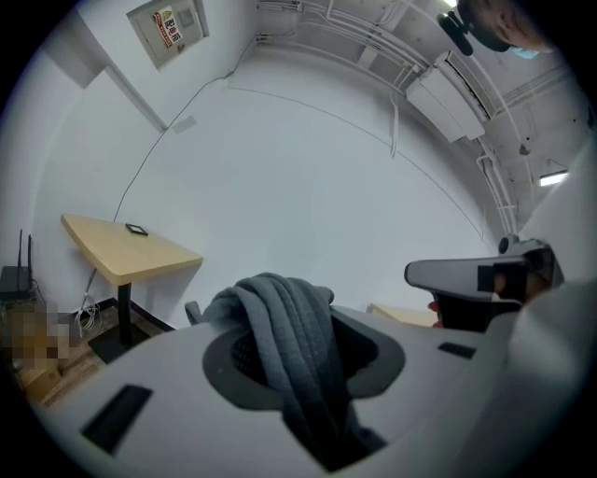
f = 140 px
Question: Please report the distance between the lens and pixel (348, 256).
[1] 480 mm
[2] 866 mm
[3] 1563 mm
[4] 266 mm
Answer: 2

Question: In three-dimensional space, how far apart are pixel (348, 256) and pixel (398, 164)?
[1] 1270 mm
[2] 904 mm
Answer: 2

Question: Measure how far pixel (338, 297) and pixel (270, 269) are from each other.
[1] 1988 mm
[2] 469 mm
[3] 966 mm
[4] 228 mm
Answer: 2

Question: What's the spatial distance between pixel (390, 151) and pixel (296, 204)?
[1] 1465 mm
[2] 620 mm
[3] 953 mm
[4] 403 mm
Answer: 3

